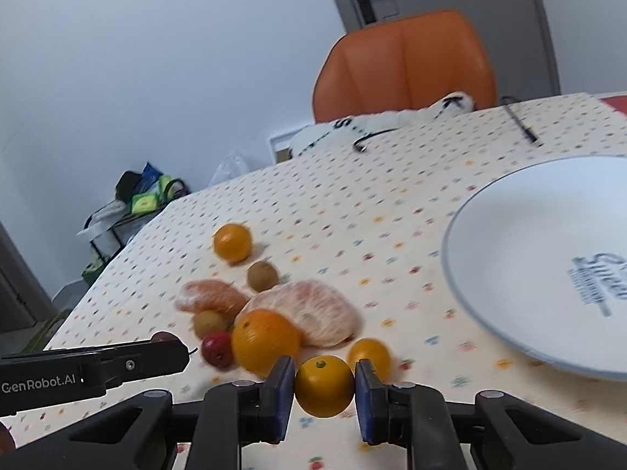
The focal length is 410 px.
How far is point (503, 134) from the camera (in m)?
0.426
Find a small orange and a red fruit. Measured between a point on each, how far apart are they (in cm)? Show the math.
Small orange: at (262, 336), depth ≈ 22.8 cm
Red fruit: at (217, 343), depth ≈ 25.6 cm
Gap in the image plane ≈ 3.6 cm
Depth gap = 25.6 − 22.8 = 2.8 cm
Total distance = √(gap in the image plane² + depth gap²) = √(3.6² + 2.8²) = 4.6 cm
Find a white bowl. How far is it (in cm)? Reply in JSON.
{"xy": [610, 267], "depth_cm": 20.5}
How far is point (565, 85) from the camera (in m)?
1.423
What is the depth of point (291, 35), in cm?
153.4
